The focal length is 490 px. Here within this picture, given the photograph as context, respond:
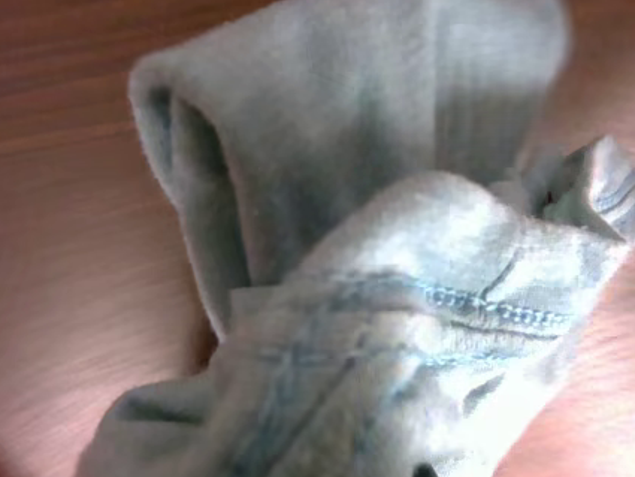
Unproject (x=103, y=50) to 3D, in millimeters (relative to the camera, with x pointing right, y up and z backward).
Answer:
(-60, 53, -143)

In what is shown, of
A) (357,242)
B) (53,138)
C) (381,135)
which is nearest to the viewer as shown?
(357,242)

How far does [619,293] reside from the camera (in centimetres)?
20.1

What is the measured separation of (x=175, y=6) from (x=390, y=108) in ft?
0.22

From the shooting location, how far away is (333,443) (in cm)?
7.1

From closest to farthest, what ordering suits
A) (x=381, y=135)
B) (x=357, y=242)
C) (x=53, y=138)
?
(x=357, y=242), (x=381, y=135), (x=53, y=138)

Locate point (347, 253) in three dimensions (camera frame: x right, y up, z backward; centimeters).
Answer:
(0.5, -0.3, -8.6)

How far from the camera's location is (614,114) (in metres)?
0.17

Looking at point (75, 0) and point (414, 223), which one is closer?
point (414, 223)

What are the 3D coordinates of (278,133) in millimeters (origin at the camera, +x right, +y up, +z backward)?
(-9, 26, -121)

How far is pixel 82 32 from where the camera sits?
5.53 inches

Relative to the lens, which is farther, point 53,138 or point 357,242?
point 53,138

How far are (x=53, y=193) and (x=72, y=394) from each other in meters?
0.08

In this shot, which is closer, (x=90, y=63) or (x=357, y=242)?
(x=357, y=242)

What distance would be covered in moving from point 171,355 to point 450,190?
14.0cm

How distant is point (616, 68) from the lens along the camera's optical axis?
0.518 feet

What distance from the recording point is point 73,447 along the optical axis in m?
0.21

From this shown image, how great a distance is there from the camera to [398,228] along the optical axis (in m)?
0.09

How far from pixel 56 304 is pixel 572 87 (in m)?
0.20

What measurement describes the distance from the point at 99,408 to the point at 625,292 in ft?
0.74

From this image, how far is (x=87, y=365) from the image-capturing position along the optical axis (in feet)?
0.62

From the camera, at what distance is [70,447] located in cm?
20.7

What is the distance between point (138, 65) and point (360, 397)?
0.343ft
